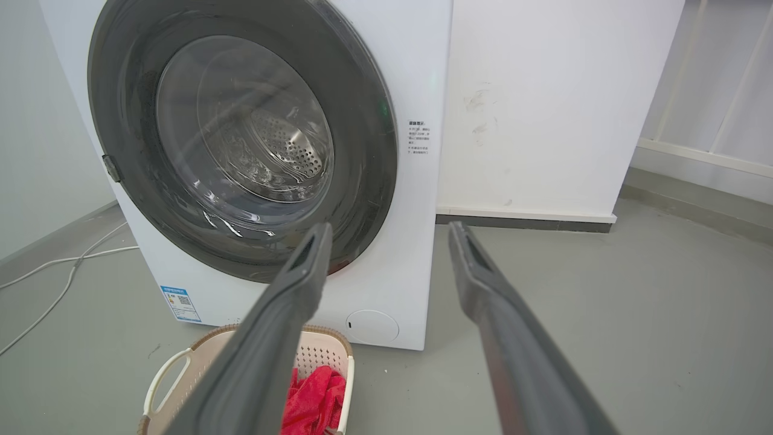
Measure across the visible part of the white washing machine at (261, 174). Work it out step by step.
Actual size ≈ 54.4 cm
Edges: (108, 174), (438, 174)
Size in pixels = 438 - 108 = 330 px
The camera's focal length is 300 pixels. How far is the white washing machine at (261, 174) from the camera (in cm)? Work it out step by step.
Distance from the camera = focal length * actual size / size in pixels = 300 * 54.4 / 330 = 49.5 cm
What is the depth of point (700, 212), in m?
1.143
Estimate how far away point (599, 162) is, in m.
0.975
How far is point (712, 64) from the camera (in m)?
1.117
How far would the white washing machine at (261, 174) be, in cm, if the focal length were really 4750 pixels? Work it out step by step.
Distance from the camera = focal length * actual size / size in pixels = 4750 * 54.4 / 330 = 783.0 cm
